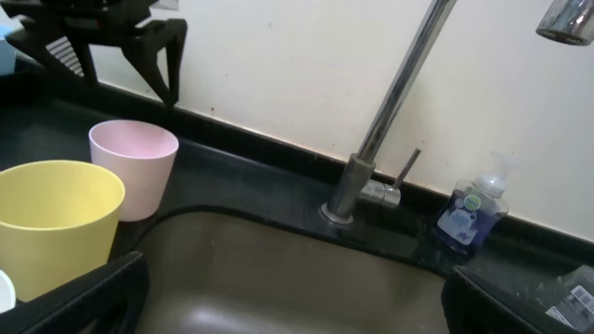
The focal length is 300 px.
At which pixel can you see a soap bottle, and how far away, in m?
(472, 215), 0.439 m

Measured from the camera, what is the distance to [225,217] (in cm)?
37.2

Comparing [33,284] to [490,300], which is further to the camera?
[33,284]

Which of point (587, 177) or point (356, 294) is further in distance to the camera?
point (587, 177)

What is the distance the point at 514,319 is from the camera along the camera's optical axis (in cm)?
6.7

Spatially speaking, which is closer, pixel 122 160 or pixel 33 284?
pixel 33 284

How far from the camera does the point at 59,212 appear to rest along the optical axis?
24.7 centimetres

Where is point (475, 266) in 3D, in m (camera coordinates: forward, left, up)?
(0.434, -0.259, -0.139)

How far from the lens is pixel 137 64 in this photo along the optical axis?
245 mm

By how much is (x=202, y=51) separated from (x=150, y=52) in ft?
0.648

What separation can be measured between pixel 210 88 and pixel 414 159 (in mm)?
308

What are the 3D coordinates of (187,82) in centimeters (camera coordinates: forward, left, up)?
(44.7, 16.0, 12.9)

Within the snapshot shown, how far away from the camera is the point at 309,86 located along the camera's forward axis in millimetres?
450

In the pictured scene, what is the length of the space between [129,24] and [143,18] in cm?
1.7

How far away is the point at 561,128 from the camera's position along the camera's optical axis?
0.477 meters

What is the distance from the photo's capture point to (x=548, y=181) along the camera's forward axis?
51.9cm

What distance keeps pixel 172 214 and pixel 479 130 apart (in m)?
0.466

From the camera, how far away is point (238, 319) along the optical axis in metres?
0.403
